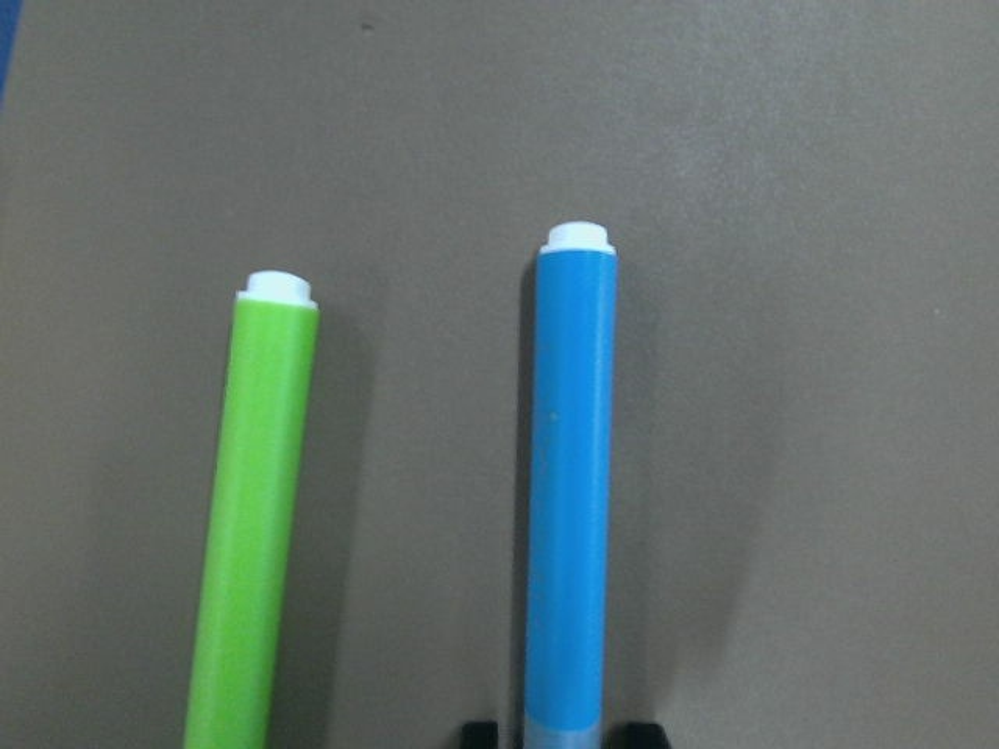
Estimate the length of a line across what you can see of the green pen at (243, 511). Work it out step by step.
Real span ≈ 1.5 cm
Edge pixels: (211, 507), (291, 517)
Span in the image = √((291 − 211)² + (517 − 507)²) = 81 px
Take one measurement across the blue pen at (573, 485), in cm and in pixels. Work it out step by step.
Real span ≈ 1.5 cm
Edge pixels: (532, 484), (608, 486)
Span in the image = √((608 − 532)² + (486 − 484)²) = 76 px
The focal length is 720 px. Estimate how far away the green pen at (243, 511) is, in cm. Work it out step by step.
Distance from the camera = focal length × real span ÷ span in the image = 720 × 1.5 ÷ 81 = 13.3 cm
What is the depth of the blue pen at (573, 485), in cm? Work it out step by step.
Distance from the camera = focal length × real span ÷ span in the image = 720 × 1.5 ÷ 76 = 14.2 cm
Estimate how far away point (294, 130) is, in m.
0.15
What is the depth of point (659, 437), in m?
0.15
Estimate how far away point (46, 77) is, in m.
0.15
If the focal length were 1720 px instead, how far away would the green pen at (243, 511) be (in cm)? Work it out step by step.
Distance from the camera = focal length × real span ÷ span in the image = 1720 × 1.5 ÷ 81 = 31.9 cm
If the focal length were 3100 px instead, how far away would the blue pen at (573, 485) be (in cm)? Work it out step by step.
Distance from the camera = focal length × real span ÷ span in the image = 3100 × 1.5 ÷ 76 = 61.2 cm
